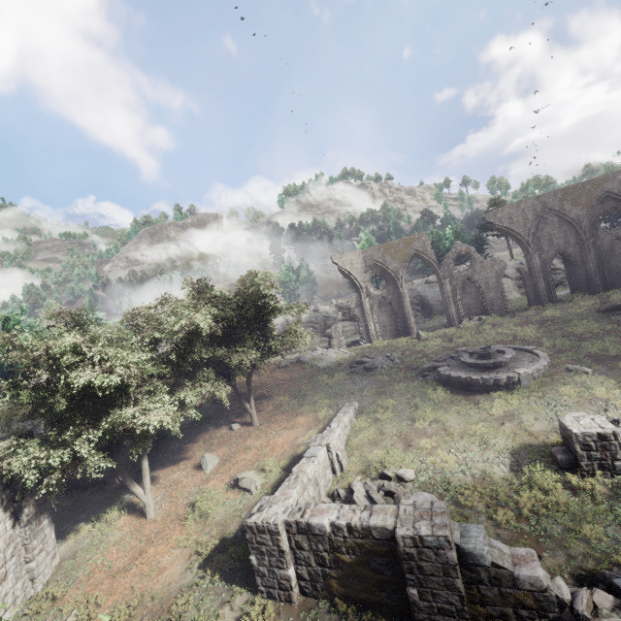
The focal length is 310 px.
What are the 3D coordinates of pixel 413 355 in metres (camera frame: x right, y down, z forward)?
(8.40, 3.67, 25.25)

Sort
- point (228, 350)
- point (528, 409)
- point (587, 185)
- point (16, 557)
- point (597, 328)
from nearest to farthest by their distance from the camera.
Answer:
point (16, 557) → point (528, 409) → point (228, 350) → point (597, 328) → point (587, 185)

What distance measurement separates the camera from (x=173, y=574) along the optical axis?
1115 cm

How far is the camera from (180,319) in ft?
42.5

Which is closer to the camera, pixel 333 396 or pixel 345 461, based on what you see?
pixel 345 461

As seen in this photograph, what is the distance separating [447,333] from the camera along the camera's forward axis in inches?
1091

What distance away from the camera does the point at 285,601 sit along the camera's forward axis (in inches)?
363

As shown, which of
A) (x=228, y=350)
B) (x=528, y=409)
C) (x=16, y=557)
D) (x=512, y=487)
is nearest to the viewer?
(x=512, y=487)

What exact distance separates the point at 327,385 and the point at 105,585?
51.6 ft

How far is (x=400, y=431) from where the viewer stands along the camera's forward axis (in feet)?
52.1

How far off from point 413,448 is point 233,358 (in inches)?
397

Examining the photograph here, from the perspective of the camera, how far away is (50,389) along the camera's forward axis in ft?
37.3

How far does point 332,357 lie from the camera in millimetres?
29359

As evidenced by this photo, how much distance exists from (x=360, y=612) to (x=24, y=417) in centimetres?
1503

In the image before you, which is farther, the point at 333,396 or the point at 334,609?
the point at 333,396

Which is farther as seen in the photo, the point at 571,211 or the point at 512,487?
the point at 571,211

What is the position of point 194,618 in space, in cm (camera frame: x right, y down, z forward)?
(-352, 936, 943)

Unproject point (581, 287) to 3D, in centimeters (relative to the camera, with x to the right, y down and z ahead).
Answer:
(2388, -201, 2734)

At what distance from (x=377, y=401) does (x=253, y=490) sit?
9.02m

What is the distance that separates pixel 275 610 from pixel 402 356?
19.3 meters

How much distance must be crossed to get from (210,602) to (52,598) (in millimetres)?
6699

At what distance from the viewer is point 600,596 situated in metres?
6.90

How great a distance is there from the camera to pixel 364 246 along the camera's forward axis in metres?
55.6
